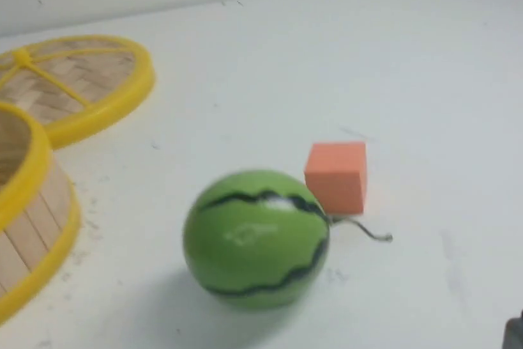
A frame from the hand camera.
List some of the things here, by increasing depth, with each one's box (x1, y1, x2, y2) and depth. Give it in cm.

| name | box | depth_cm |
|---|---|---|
| green toy watermelon | [183, 170, 331, 308] | 26.9 |
| orange block | [305, 142, 367, 215] | 35.1 |

